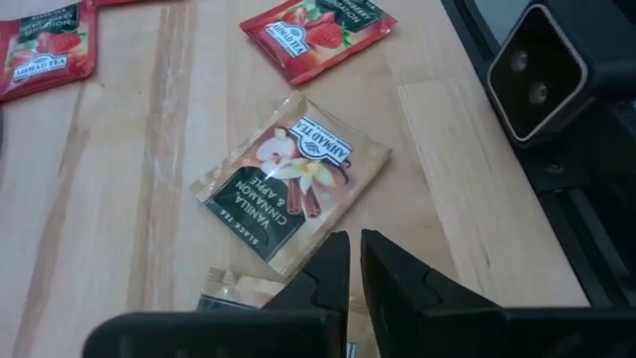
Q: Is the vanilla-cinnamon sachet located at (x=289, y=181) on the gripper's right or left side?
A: left
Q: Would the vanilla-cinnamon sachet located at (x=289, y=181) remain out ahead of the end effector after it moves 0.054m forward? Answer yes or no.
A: no
